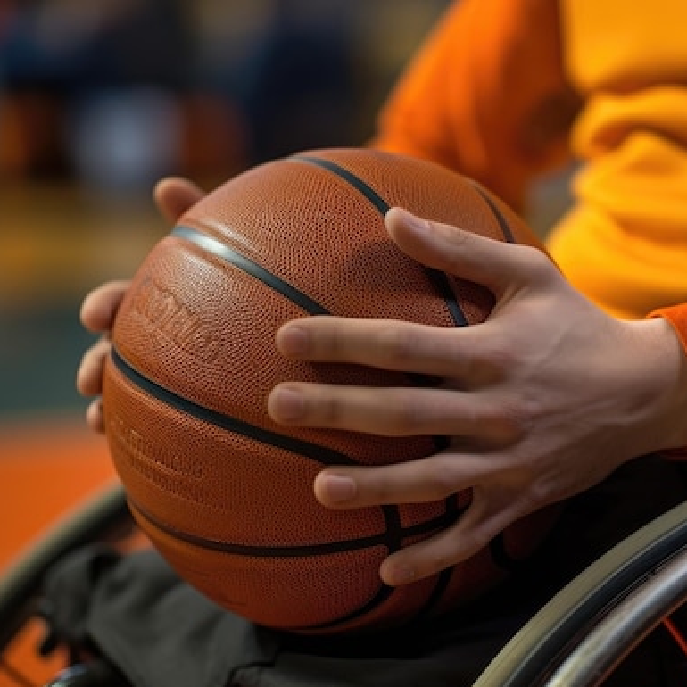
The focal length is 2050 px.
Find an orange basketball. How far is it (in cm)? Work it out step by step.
Pixel: (236, 366)
Edges: (275, 627), (307, 152)
Apparent span = √((307 - 275)² + (627 - 152)²) = 476 px
Physical span ≈ 23.8 cm
Depth = focal length × physical span / apparent span = 2050 × 23.8 / 476 = 102.5 cm
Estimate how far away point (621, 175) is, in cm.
123.6
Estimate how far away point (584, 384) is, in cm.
100.0
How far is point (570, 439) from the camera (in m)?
1.006
